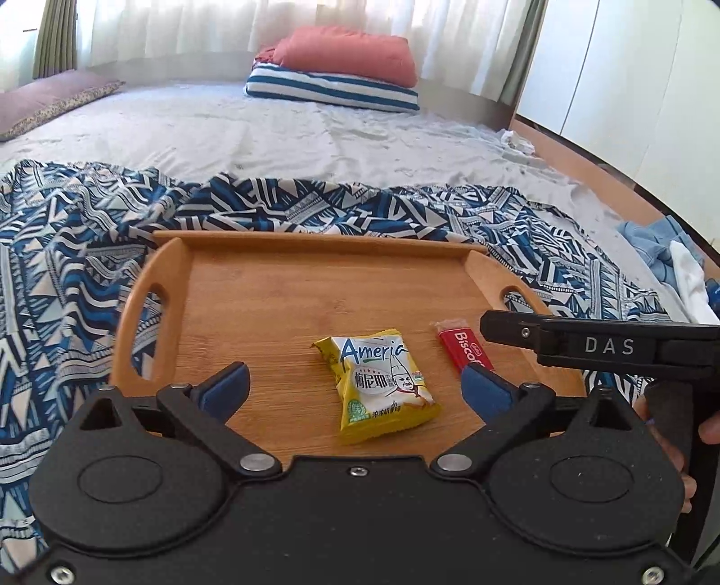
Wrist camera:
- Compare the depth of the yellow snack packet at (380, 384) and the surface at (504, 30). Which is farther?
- The surface at (504, 30).
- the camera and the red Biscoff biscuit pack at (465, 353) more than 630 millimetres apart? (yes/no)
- No.
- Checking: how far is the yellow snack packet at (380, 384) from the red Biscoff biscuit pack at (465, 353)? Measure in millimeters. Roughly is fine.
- 88 millimetres.
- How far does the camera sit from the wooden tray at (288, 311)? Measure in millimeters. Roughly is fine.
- 268 millimetres.
